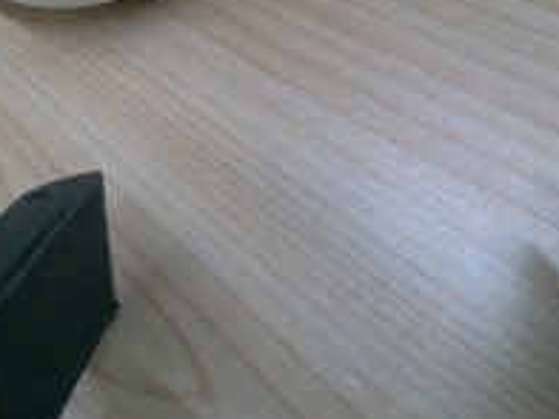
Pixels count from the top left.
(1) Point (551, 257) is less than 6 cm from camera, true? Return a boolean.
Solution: False
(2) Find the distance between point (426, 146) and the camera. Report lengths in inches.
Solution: Approx. 4.7 in.
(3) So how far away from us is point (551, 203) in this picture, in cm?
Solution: Approx. 11.5 cm.
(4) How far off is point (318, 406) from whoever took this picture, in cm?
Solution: Approx. 10.1 cm.
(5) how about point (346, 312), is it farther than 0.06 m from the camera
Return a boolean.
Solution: True
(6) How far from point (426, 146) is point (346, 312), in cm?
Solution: Approx. 3.7 cm.
